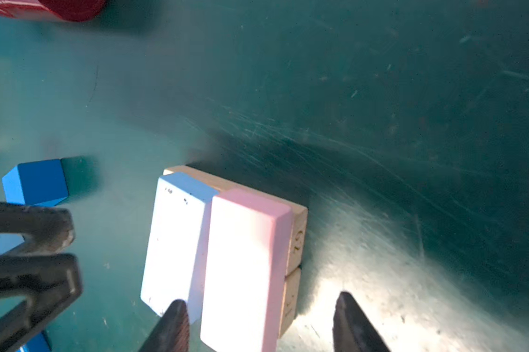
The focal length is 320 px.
Which of the pink block seen at (251,224) or the light-blue block seen at (35,181) could the wrist camera touch with a longer straight move? the light-blue block
If the image were mistakenly rotated 180 degrees, which side of centre would the light-blue block seen at (35,181) land on, left or right? right
Which side of the pink block seen at (251,224), right or left from the camera's view, can a gripper come in from sideways with no risk of bumping the light-blue block seen at (35,181)? right
